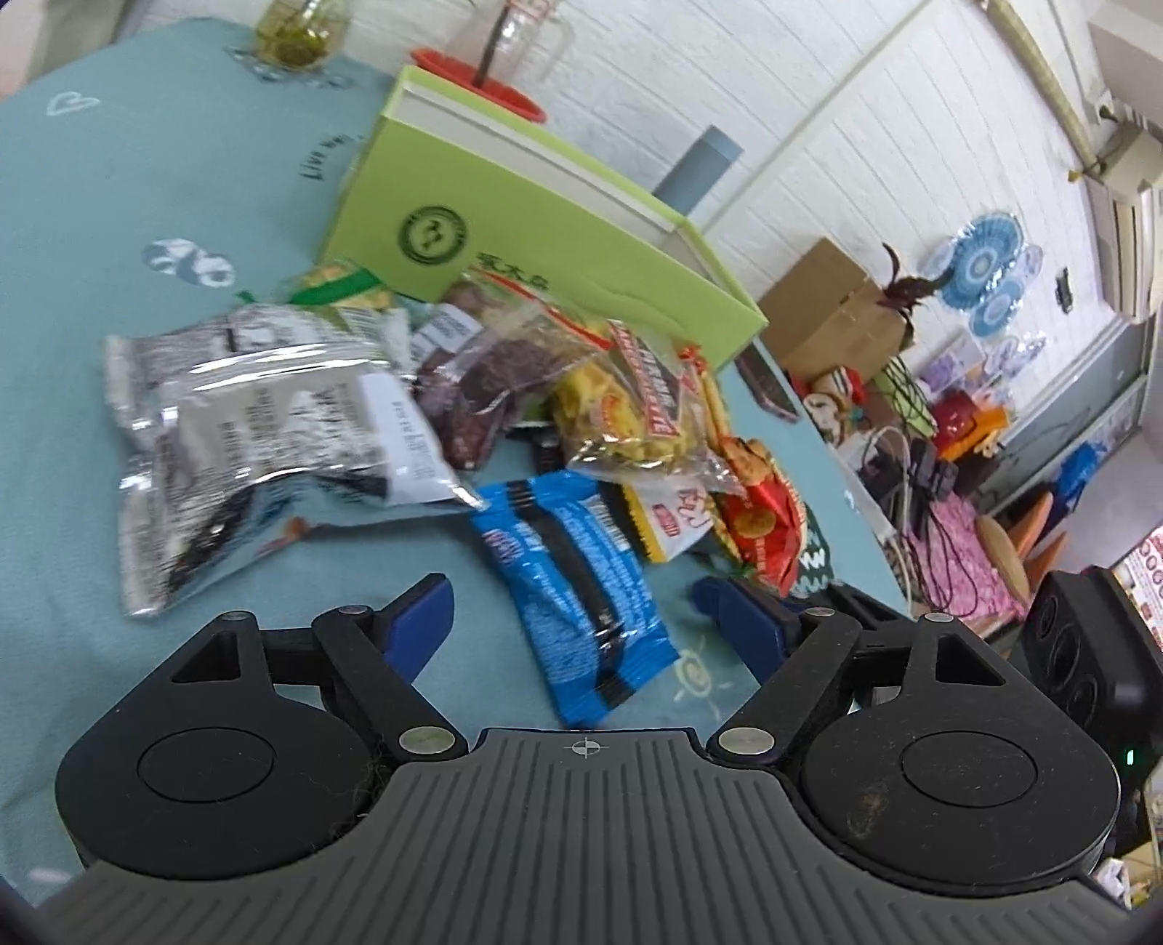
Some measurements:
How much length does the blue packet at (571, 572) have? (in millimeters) Best guess, 96 mm.
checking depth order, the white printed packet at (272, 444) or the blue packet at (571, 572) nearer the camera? The white printed packet is closer.
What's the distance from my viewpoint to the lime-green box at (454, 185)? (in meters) That's 0.236 m.
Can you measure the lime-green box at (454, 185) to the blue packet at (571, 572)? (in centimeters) I get 18.9 cm.
